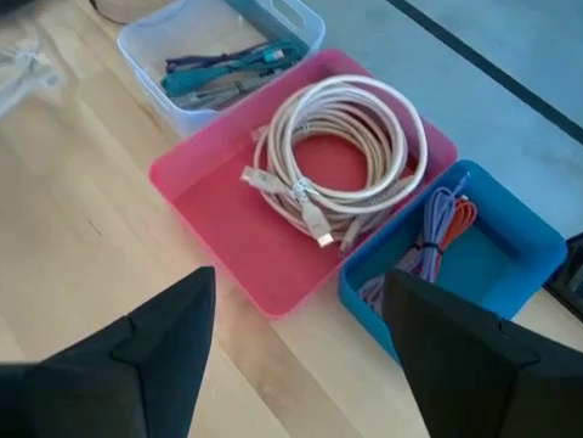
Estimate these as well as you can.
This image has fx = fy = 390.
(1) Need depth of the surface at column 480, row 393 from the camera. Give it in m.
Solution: 0.070
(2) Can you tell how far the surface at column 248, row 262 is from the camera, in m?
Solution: 0.398
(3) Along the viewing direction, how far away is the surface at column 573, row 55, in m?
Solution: 1.802
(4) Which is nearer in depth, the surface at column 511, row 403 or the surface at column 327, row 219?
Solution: surface at column 511, row 403
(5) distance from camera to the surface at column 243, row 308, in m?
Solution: 0.380
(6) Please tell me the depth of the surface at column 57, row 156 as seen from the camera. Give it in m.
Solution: 0.420
